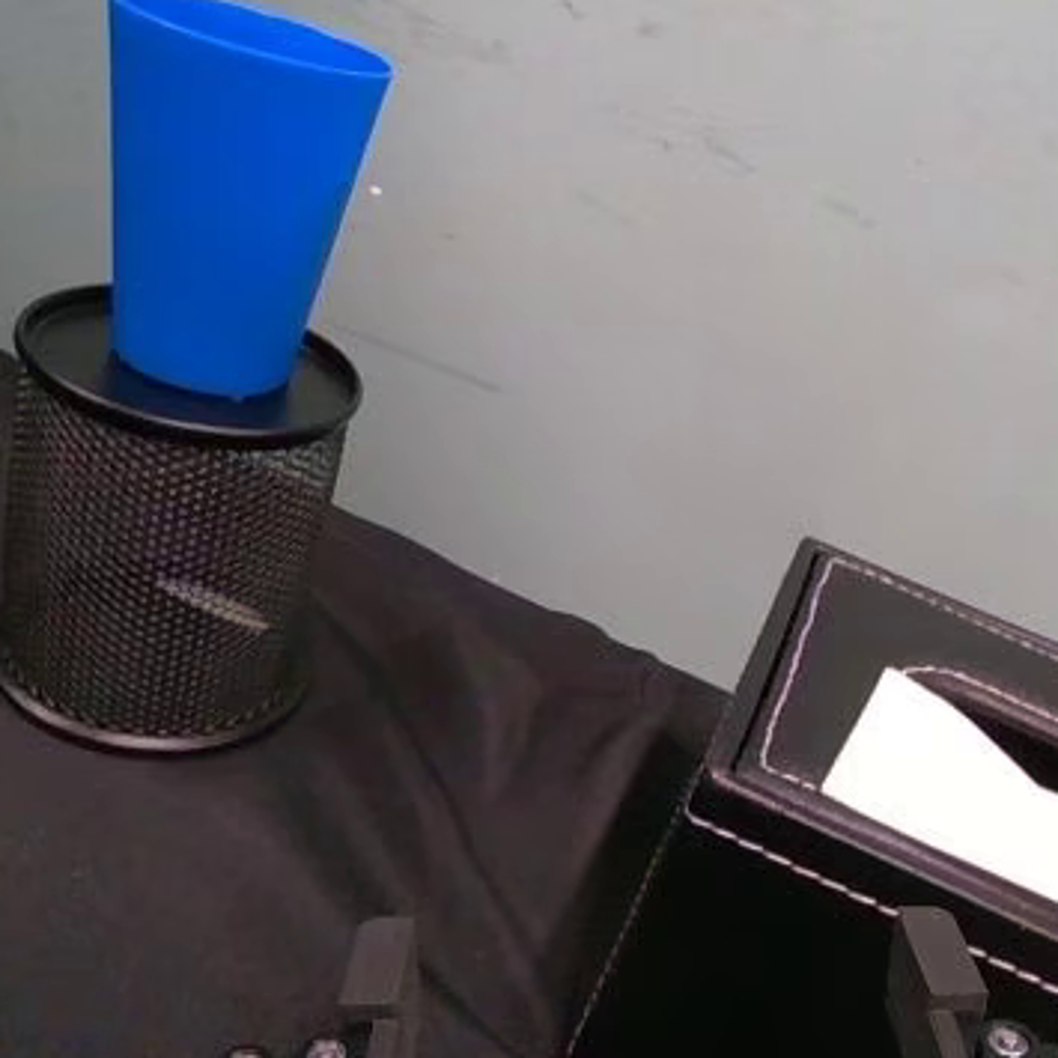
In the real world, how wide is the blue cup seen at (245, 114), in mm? Looks like 50 mm.
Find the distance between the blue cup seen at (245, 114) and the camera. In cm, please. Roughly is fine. About 24 cm from the camera.
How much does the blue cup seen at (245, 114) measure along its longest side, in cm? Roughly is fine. 9 cm.
